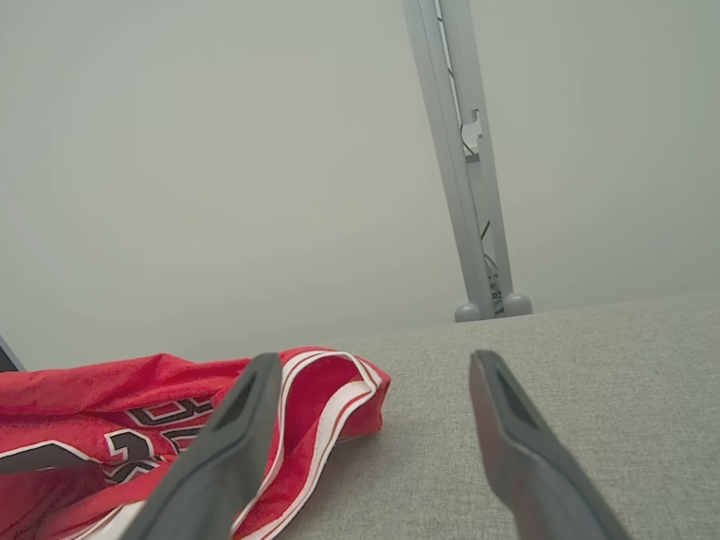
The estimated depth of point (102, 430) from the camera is 26 centimeters.
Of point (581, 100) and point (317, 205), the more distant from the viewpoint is point (317, 205).
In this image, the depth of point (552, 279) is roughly 66 centimeters.
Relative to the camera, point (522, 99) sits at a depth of 58 centimeters.
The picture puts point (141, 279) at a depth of 82 centimeters.
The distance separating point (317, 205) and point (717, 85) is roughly 50 centimeters.
